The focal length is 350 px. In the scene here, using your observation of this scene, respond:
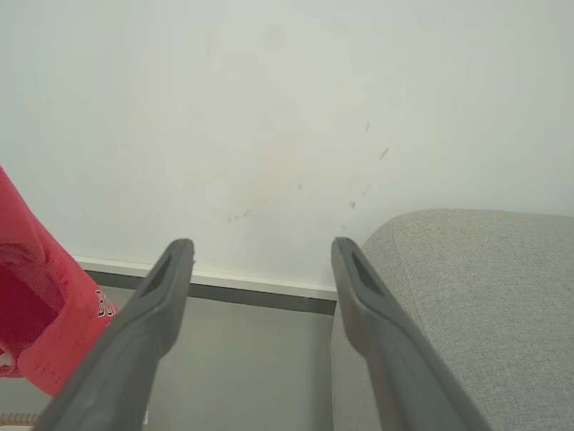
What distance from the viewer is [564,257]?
1.031ft

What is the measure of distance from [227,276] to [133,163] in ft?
0.860

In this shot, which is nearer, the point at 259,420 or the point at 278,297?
the point at 259,420

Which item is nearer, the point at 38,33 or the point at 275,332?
the point at 38,33

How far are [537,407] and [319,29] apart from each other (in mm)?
452

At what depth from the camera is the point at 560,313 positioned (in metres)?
0.256

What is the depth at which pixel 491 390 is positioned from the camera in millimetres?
216

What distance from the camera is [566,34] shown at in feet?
1.436

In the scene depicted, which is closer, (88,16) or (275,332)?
(88,16)

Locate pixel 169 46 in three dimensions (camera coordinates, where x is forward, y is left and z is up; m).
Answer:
(0.489, 0.162, 0.232)

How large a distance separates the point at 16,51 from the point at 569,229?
75.4 cm

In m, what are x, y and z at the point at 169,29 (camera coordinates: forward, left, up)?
(0.479, 0.158, 0.250)

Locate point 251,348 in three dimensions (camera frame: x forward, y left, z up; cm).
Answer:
(61.5, 6.4, -23.9)

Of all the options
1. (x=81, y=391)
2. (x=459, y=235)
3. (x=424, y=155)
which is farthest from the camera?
(x=424, y=155)

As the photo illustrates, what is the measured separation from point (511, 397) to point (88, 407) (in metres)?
0.244

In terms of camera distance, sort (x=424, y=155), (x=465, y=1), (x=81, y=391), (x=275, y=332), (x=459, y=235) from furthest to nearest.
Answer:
(x=275, y=332), (x=424, y=155), (x=465, y=1), (x=459, y=235), (x=81, y=391)

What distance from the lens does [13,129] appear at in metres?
0.567

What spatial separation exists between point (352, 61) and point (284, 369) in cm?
48.5

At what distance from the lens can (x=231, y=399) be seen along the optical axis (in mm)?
529

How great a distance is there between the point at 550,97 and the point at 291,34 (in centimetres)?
35.1

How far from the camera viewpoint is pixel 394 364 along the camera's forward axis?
68mm

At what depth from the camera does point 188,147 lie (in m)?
0.555

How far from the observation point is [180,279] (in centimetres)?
9.6
